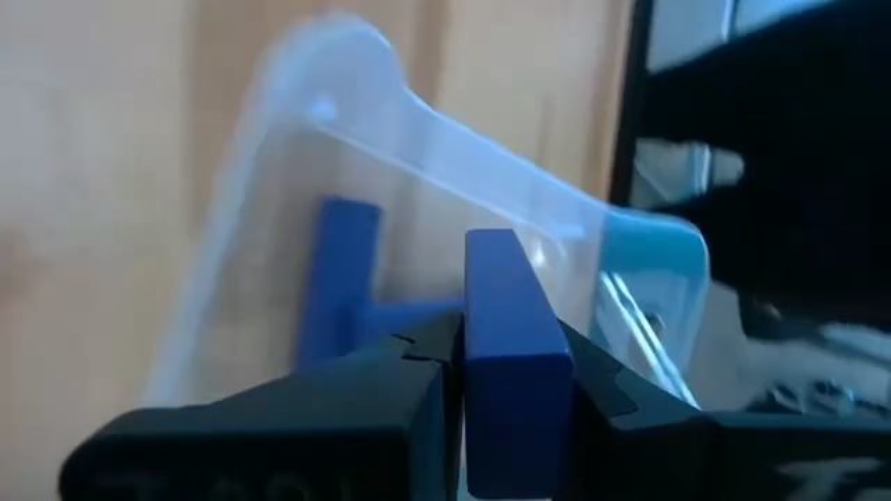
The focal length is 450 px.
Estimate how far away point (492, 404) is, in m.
0.068
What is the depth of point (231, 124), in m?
0.174
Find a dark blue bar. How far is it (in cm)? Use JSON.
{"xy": [513, 366], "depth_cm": 6.7}
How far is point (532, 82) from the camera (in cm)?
24.7
